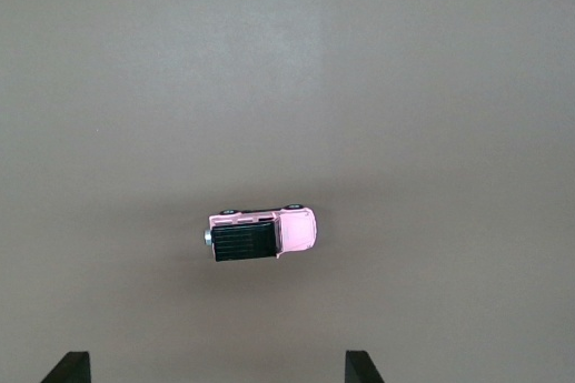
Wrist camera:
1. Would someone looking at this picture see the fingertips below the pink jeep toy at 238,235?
Yes.
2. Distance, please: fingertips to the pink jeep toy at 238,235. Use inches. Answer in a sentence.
The gap between the jaw tips and the pink jeep toy at 238,235 is about 11.7 in.
